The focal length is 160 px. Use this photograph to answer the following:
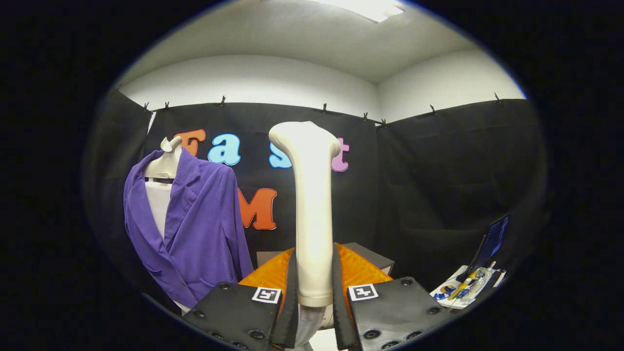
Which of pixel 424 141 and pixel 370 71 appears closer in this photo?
pixel 424 141

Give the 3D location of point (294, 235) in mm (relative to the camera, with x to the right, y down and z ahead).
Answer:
(-162, 453, 1105)

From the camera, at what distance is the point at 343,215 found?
1268 mm

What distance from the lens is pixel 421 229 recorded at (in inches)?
40.29

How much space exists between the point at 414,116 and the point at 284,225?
155.2 centimetres

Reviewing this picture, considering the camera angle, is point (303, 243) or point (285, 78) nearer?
point (303, 243)

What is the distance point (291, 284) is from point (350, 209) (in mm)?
1271

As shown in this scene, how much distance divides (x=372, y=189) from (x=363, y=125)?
73.1cm

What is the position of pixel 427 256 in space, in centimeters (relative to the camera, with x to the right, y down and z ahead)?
(88.5, 67.9, 90.3)

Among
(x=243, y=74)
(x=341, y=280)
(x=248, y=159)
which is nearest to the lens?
(x=341, y=280)

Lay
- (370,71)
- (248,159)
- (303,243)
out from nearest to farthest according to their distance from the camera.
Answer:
(303,243), (248,159), (370,71)

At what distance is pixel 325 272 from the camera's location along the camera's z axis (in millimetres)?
99

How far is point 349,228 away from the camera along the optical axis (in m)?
1.27

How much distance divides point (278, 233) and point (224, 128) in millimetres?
968

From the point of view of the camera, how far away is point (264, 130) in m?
1.09

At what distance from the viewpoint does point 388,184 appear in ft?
4.50

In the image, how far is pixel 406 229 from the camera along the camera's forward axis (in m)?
1.14

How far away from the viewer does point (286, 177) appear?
1.13m

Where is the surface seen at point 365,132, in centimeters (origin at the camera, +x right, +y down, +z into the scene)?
(48.6, -55.2, 144.6)

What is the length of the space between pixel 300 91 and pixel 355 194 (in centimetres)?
141.1

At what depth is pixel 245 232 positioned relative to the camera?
986mm

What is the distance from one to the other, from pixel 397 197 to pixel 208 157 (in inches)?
61.15

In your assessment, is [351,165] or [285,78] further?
[285,78]
